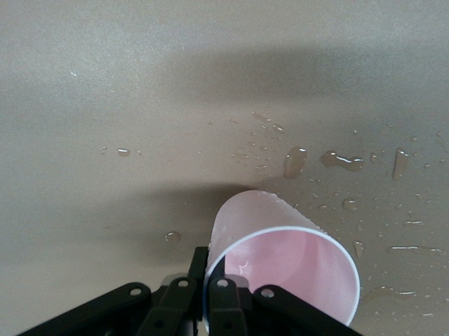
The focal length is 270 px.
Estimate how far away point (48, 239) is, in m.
0.22
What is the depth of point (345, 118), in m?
0.20
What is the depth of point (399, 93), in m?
0.19
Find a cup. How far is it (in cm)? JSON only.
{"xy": [270, 245], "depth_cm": 21.6}
